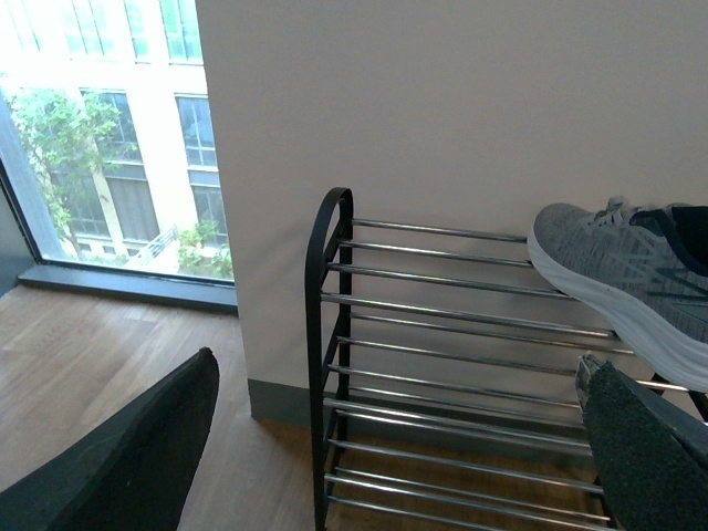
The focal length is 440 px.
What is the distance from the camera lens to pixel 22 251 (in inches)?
48.61

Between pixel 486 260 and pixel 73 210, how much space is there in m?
1.161

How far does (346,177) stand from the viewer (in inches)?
22.70

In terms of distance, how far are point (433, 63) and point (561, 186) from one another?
0.215m

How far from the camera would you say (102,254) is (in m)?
1.272

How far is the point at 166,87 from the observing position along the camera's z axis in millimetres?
948

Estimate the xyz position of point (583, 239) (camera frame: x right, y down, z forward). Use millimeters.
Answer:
(220, -30, 419)

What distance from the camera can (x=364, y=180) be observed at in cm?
57.5

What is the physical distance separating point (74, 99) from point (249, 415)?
0.818 meters

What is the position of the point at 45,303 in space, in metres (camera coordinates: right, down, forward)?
(-0.848, 0.090, 1.206)

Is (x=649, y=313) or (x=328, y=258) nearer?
(x=649, y=313)

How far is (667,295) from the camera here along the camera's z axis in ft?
1.120

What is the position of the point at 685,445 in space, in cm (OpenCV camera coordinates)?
(5.2, 2.7, 6.9)

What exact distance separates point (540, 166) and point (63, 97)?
1049 millimetres

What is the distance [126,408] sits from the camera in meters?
0.077

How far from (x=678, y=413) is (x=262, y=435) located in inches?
34.67

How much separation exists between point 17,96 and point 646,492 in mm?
1341

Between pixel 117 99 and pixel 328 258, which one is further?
pixel 117 99

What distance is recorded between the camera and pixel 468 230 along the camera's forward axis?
565 mm

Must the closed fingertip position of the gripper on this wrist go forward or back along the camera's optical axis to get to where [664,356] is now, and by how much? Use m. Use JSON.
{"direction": "forward", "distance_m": 0.242}

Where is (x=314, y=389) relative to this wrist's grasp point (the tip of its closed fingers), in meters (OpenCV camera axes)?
(-0.052, 0.112, 0.395)

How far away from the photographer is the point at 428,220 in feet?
1.930

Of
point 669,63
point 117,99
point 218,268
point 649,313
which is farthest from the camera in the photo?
point 218,268

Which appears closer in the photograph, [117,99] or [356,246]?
[356,246]

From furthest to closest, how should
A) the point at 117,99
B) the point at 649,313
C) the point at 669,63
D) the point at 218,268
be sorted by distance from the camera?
1. the point at 218,268
2. the point at 117,99
3. the point at 669,63
4. the point at 649,313

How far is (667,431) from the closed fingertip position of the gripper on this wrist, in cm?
5.2

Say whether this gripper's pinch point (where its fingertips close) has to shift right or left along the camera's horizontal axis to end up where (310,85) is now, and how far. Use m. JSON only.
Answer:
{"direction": "left", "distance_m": 0.060}
